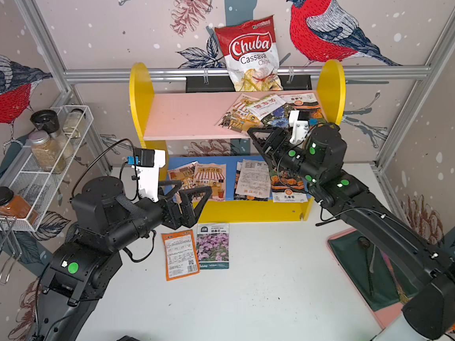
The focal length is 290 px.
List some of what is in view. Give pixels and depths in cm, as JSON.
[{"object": "orange white seed bag", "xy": [181, 261], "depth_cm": 95.3}, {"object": "purple flower seed bag", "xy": [212, 239], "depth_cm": 99.5}, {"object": "yellow two-tier shelf", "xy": [200, 152], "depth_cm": 124.5}, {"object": "white text seed bag", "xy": [253, 181], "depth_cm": 97.8}]
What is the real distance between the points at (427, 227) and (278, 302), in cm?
59.4
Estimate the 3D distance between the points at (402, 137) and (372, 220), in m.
0.800
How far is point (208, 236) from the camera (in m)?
1.002
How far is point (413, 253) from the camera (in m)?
0.467
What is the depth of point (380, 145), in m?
1.228
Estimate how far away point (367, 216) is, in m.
0.521
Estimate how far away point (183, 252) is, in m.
0.974
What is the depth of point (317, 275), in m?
0.918
